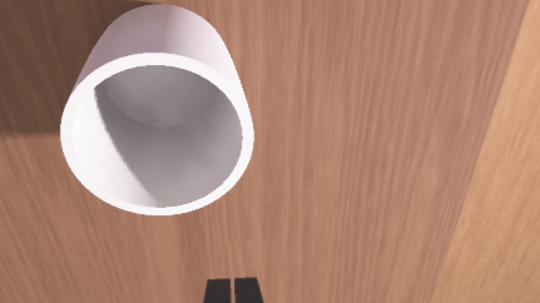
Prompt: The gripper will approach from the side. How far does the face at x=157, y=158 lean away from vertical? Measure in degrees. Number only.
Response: 2

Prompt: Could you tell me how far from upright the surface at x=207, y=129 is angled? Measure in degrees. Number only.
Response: 3

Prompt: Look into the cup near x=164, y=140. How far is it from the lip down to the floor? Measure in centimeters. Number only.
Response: 4.4

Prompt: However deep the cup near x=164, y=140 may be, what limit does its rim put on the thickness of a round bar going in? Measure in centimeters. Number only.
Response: 4.3

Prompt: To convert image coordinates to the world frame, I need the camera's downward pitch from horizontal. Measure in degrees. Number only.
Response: 55

